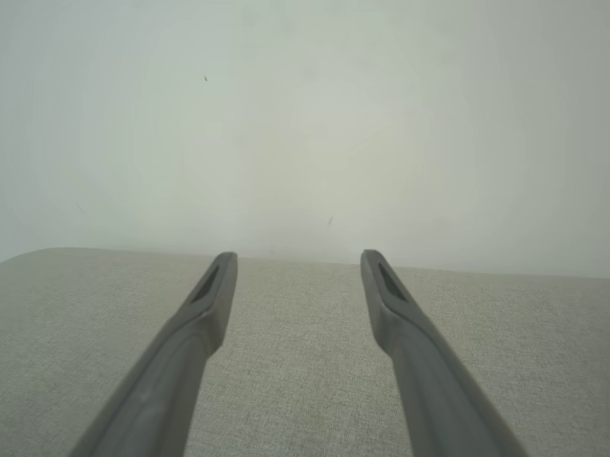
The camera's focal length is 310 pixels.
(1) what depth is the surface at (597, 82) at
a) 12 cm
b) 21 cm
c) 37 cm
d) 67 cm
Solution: c) 37 cm
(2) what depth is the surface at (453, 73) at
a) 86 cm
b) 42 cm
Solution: b) 42 cm
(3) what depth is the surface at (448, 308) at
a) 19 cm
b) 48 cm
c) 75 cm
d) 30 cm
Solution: d) 30 cm
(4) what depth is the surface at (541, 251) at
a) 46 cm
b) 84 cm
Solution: a) 46 cm
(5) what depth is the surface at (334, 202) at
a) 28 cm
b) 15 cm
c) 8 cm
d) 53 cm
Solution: d) 53 cm
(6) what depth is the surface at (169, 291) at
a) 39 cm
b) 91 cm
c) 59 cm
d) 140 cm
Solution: a) 39 cm
